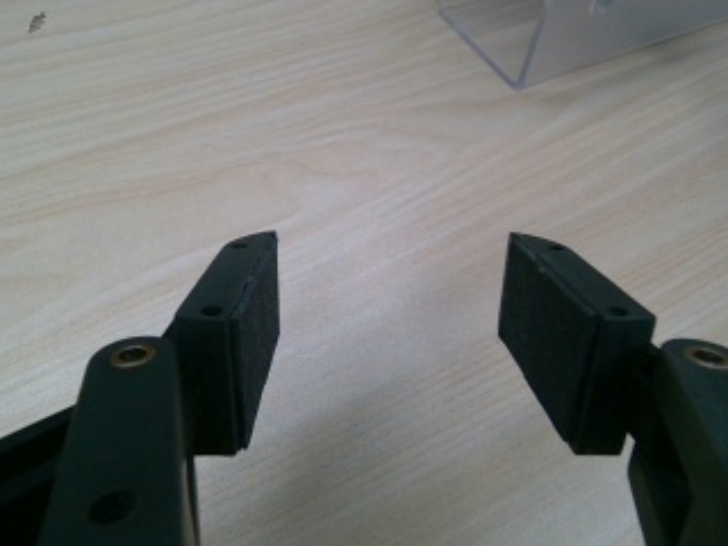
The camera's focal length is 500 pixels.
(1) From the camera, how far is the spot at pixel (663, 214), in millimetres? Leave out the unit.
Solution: 174
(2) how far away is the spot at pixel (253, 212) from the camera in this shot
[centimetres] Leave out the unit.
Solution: 16.7
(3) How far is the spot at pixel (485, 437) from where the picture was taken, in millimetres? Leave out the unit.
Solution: 131
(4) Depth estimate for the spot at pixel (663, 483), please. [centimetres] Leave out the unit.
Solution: 6.9
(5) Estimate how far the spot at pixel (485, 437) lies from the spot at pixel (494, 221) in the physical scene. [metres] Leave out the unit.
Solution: 0.073
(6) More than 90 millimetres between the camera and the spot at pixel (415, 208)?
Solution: yes
